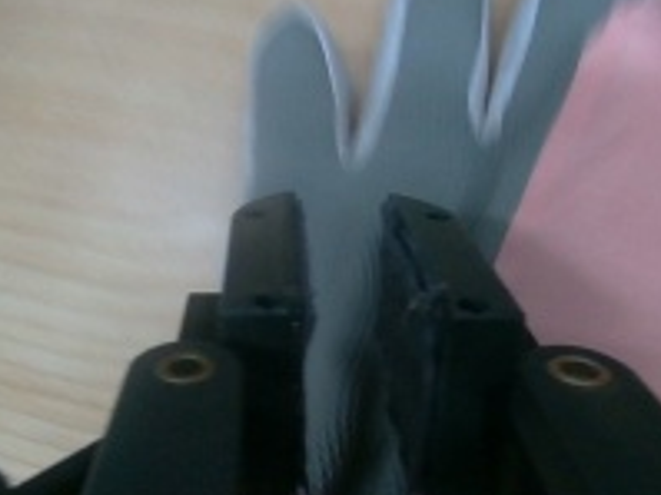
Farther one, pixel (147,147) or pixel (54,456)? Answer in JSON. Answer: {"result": "pixel (147,147)"}
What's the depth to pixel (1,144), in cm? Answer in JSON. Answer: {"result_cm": 20.8}
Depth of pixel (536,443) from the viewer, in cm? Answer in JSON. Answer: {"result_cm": 6.7}
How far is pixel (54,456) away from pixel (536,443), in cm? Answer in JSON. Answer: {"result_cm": 13.4}
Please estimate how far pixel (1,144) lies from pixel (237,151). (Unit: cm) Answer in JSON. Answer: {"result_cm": 7.6}
